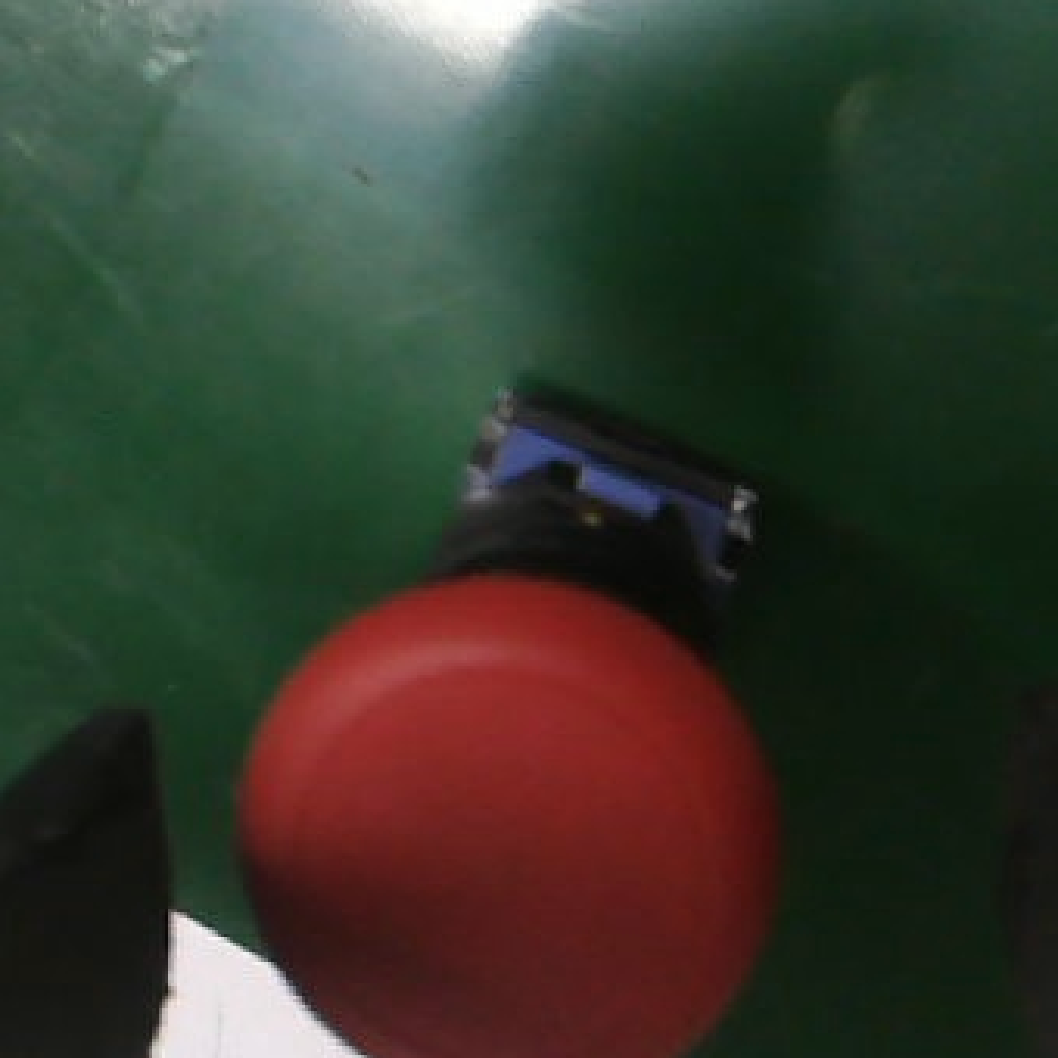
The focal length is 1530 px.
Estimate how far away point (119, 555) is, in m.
0.181
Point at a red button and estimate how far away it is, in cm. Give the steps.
Pixel: (511, 807)
Opposite edges: (285, 688), (735, 988)
Size in the image = √((735 − 285)² + (988 − 688)²) = 541 px
Physical size ≈ 3.8 cm
Depth = focal length × physical size / size in the image = 1530 × 3.8 / 541 = 10.7 cm
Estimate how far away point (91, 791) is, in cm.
9.9
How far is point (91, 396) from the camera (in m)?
0.179
